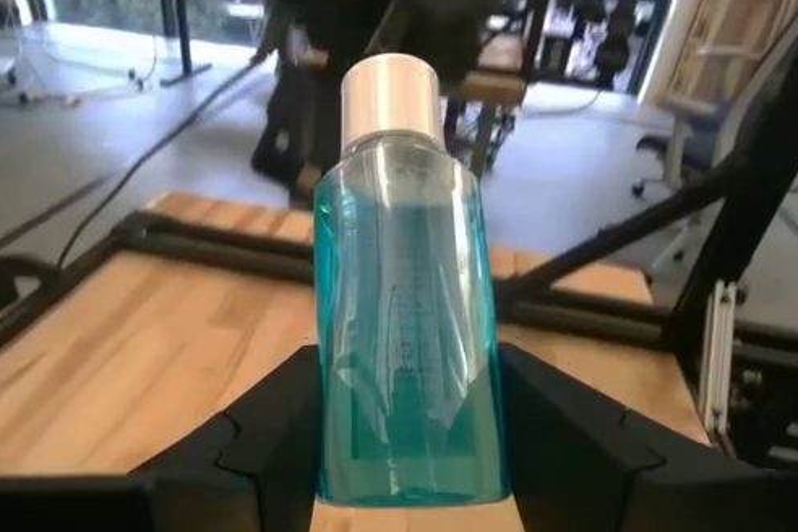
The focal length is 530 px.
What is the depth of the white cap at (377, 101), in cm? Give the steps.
True size ≈ 2.1 cm
Edges: (341, 101), (438, 101)
Size in the image = 438 - 341 = 97 px
Distance from the camera = focal length · true size / size in the image = 530 · 2.1 / 97 = 11.5 cm
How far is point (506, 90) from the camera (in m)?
1.64
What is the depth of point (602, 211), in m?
2.77
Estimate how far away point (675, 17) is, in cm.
412.3
